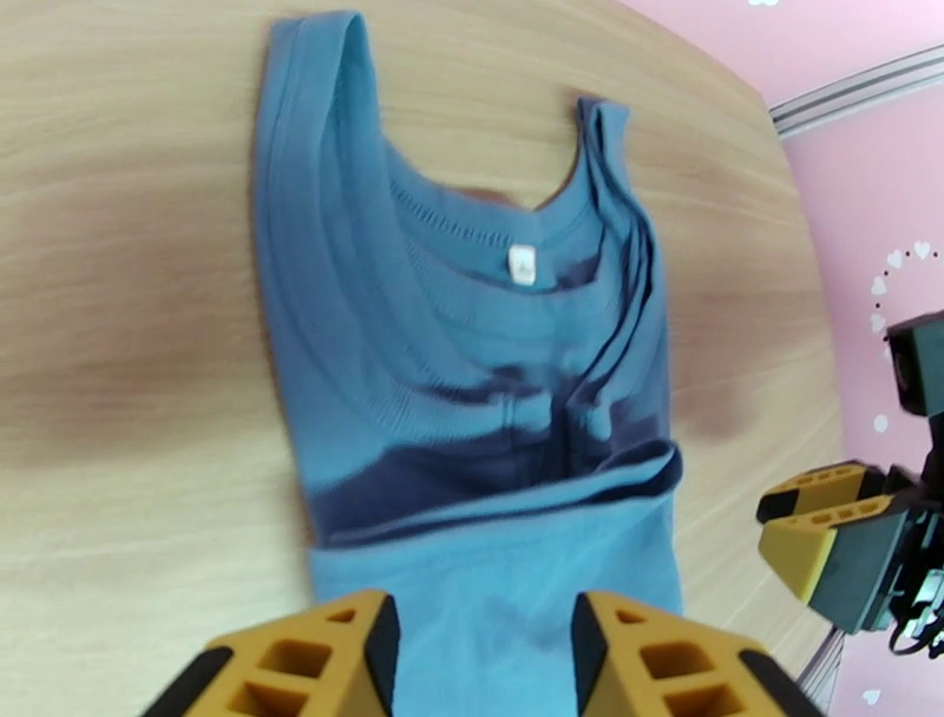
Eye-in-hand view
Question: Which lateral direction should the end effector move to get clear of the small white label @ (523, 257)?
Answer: left

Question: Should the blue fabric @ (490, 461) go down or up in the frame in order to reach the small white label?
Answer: up

